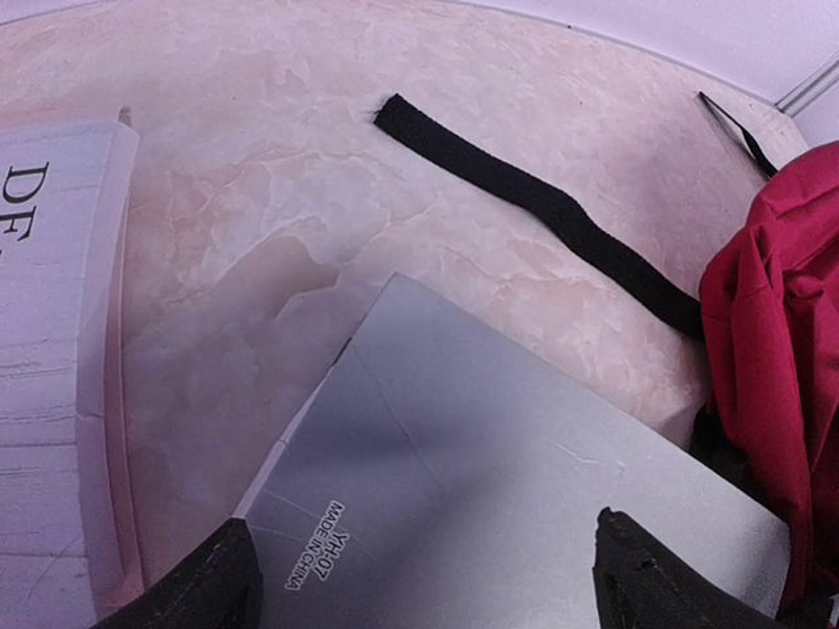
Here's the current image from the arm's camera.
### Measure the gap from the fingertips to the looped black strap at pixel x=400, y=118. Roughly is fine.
Around 7 inches, I'd say.

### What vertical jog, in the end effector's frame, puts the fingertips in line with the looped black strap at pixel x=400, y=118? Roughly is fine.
You'd move 3 inches up.

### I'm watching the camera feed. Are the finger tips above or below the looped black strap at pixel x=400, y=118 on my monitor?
The finger tips appear below the looped black strap at pixel x=400, y=118 in the picture.

